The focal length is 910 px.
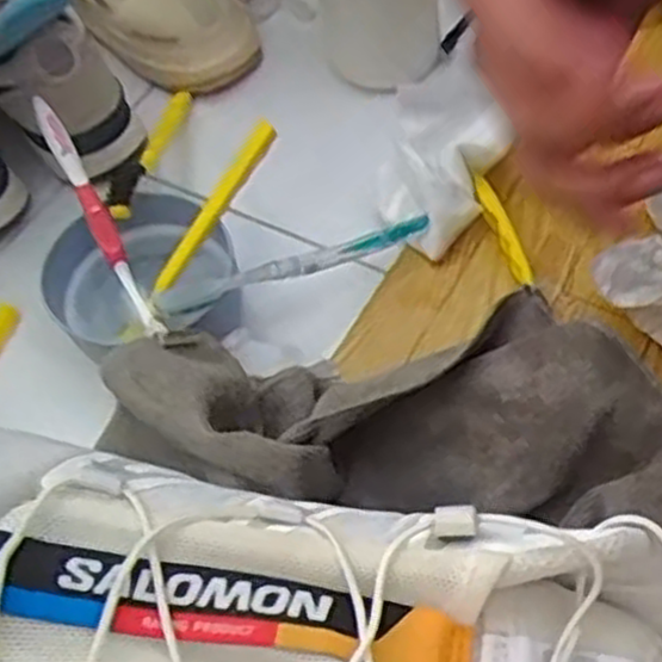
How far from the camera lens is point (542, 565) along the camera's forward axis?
0.170 meters

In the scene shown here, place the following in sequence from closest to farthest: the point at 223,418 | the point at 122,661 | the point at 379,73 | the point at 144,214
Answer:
the point at 122,661, the point at 223,418, the point at 144,214, the point at 379,73

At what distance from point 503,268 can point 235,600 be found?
1.505 ft

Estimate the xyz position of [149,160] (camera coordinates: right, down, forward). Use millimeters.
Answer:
(-112, -105, 617)

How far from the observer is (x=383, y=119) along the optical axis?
29.32 inches

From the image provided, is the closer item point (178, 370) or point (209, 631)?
point (209, 631)

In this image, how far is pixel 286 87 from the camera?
72.2 cm

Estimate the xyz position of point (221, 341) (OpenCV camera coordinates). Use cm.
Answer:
(-6.3, 0.8, 55.1)

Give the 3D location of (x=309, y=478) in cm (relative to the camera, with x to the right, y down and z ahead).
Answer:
(-1.1, 7.5, 46.3)

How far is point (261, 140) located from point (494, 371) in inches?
7.52

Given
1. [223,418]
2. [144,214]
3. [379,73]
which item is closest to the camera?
[223,418]

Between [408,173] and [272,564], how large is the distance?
0.464m

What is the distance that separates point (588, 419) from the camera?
0.477 m

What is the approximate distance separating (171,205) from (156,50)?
0.483ft

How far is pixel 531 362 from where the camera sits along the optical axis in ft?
1.674

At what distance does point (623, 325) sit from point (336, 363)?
0.180 metres

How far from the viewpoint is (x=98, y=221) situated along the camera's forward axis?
0.575 m

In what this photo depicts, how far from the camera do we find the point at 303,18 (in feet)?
2.464

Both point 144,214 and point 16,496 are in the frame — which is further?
point 144,214

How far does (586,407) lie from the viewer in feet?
1.574

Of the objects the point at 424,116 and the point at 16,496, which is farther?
the point at 424,116

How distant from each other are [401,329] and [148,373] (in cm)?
16.4

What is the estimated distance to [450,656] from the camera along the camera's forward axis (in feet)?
0.552
